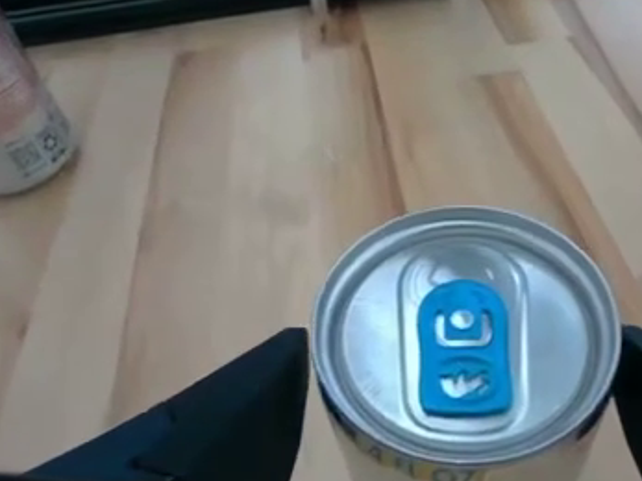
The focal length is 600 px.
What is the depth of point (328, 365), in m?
0.097
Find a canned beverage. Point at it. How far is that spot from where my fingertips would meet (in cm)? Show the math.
Where the fingertips would meet: at (468, 349), depth: about 10.9 cm
Canned beverage: at (465, 326), depth: about 9.9 cm
Ahead = object depth - fingertip depth = 9.9 - 10.9 = -1.0 cm
Right of the fingertips: about -0.2 cm
Down from the fingertips: about -0.5 cm
Straight-line distance = sqrt(ahead^2 + right^2 + down^2) = sqrt((-1.0)^2 + (-0.2)^2 + (-0.5)^2) = 1.1 cm
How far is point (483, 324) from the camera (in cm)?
9.9
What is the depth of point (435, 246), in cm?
11.2
